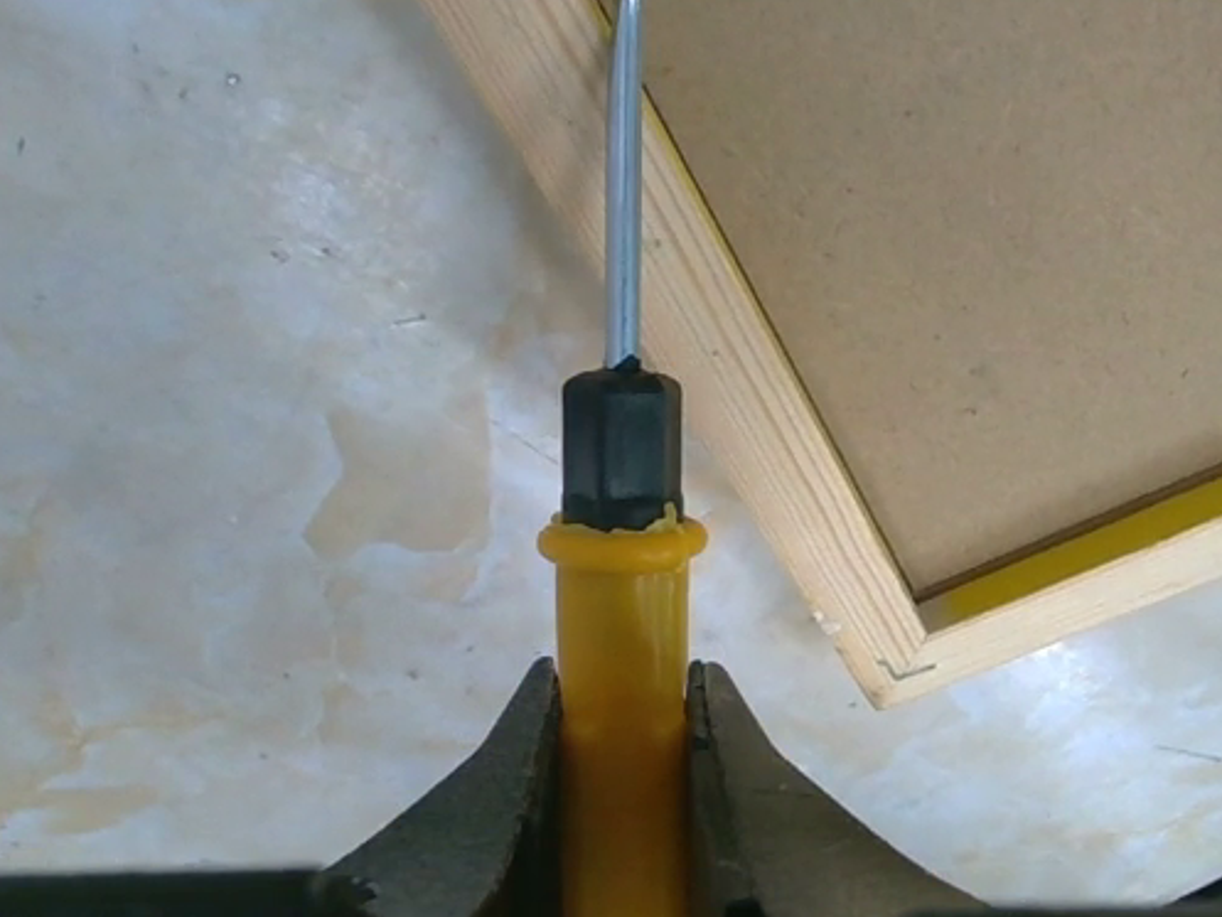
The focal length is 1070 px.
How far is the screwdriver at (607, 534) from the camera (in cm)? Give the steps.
Real size ≈ 1.8 cm
Edges: (542, 534), (704, 534)
Size in pixels = 704 − 542 = 162 px
Distance = focal length × real size / size in pixels = 1070 × 1.8 / 162 = 11.9 cm
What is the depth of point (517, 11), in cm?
12.6
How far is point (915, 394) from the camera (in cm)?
16.4
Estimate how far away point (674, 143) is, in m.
0.14
